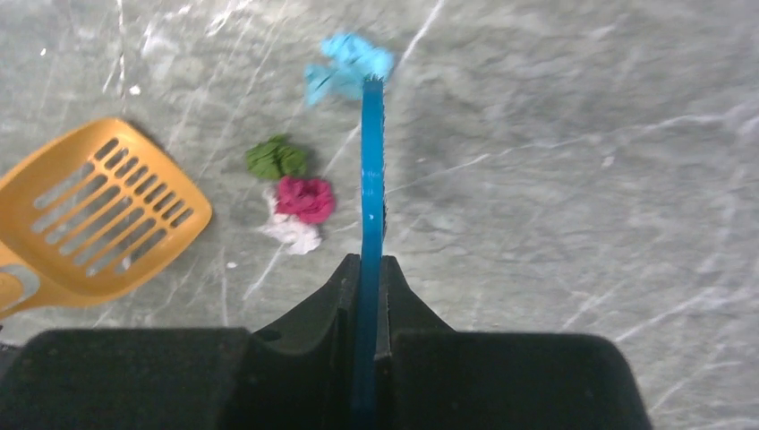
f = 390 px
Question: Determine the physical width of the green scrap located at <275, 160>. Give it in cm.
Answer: 3.0 cm

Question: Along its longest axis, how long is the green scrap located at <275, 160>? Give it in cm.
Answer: 4.2 cm

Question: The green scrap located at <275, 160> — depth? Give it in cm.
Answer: 26.6 cm

